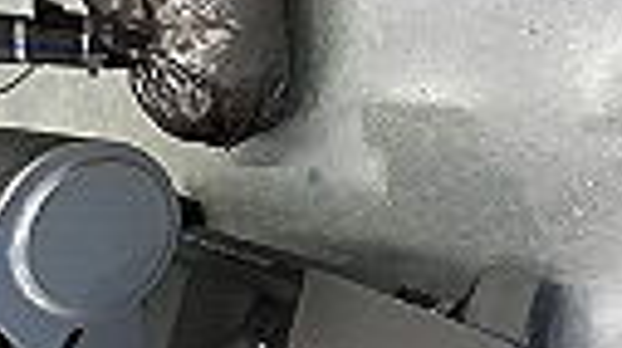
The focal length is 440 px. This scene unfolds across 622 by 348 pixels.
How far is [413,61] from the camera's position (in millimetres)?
508

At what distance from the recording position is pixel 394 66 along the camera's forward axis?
0.52 m

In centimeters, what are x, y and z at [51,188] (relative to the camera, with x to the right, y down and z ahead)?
(-16.4, 0.9, 29.2)

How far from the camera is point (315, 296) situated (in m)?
0.41

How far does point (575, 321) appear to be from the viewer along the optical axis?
440 mm

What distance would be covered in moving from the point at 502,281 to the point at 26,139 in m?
0.41

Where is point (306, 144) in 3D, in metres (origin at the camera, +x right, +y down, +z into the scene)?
(-0.006, -0.042, 0.625)

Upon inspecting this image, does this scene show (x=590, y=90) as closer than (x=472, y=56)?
Yes

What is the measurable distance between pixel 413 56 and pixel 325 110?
14.3 centimetres

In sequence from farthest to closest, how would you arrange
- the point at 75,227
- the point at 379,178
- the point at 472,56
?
1. the point at 379,178
2. the point at 472,56
3. the point at 75,227

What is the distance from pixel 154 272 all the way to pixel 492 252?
34.9 centimetres

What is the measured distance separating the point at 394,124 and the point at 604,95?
224 millimetres

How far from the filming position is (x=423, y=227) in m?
0.53

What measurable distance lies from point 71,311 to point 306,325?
6.72 inches

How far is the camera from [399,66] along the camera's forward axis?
20.46 inches

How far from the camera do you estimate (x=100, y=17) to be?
0.54 meters

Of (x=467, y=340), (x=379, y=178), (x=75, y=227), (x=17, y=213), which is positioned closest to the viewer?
(x=17, y=213)

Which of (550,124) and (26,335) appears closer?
(26,335)

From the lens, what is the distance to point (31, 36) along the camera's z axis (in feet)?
1.85

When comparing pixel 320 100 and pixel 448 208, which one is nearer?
pixel 448 208

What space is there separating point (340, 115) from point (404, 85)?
9.9 cm

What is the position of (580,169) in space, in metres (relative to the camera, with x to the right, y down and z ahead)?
(0.265, -0.005, 0.417)

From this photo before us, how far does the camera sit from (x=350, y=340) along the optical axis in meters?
0.35
